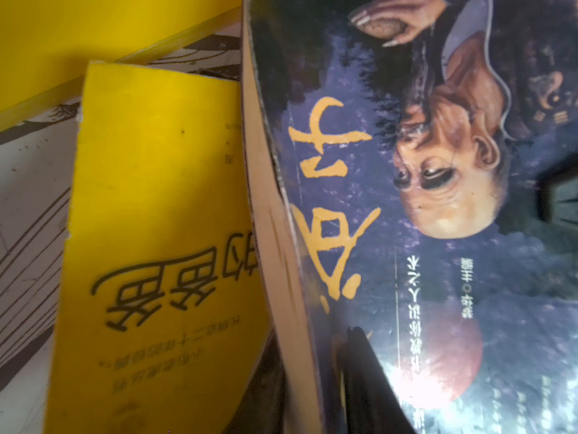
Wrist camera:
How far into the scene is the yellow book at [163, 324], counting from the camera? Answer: approximately 8.1cm
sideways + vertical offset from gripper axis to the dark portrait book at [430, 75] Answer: 4.6cm to the right, then 7.3cm up
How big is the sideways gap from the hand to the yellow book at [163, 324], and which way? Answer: 4.4cm to the left
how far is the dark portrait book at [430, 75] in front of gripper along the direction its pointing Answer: approximately 5.6cm
